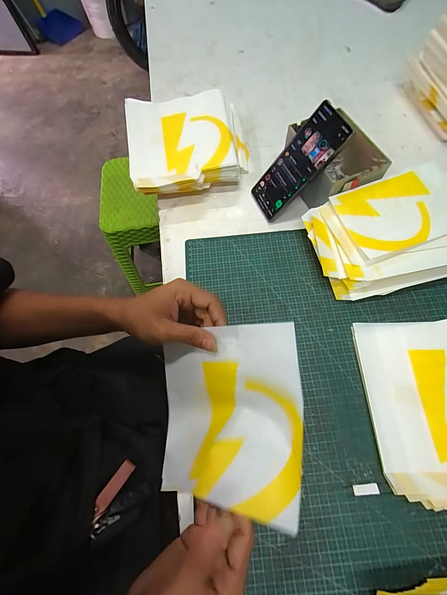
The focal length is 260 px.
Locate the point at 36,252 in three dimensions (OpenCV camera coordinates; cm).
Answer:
(-93.9, -22.9, 132.6)

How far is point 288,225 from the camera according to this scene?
0.442m

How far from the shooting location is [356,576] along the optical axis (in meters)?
0.266

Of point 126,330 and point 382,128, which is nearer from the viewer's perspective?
point 126,330

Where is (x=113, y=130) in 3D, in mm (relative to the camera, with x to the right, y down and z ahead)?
(-719, -1095, 1721)

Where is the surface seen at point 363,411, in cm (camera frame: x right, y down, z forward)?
(17.2, 14.1, 32.4)

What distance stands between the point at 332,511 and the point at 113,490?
11.82 inches

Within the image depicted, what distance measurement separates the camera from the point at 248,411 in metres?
0.267

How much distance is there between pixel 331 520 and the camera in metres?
0.285

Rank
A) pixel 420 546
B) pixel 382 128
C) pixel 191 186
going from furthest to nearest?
pixel 382 128 > pixel 191 186 > pixel 420 546

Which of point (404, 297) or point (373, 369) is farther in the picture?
point (404, 297)

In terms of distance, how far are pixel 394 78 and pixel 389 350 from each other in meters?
0.621

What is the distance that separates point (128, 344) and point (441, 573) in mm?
494

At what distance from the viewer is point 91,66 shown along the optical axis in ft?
6.855

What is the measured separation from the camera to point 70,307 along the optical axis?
0.316 metres

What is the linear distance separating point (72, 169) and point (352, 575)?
6.444ft

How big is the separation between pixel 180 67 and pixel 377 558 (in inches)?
38.19

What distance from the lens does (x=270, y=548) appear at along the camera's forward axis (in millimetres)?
277

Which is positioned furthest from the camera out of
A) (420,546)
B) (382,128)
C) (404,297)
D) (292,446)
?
(382,128)

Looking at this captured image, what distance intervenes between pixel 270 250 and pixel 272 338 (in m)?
0.208

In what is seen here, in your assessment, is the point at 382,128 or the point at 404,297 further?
the point at 382,128

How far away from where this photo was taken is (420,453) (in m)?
0.300

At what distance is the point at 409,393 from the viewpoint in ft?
1.082
